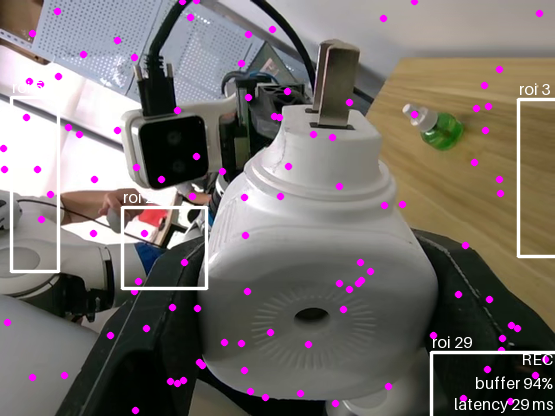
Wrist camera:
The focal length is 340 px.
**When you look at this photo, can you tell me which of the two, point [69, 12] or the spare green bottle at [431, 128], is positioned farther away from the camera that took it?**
Point [69, 12].

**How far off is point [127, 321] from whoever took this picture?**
6.2 cm.

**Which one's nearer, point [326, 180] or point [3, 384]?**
Point [326, 180].

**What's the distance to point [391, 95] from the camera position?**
61.5 cm.

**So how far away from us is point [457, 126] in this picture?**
42.9 cm.

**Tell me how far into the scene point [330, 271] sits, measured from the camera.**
7.1 cm.

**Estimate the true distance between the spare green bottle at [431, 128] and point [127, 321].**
44.8 cm.

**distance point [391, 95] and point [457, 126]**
21.3 cm.

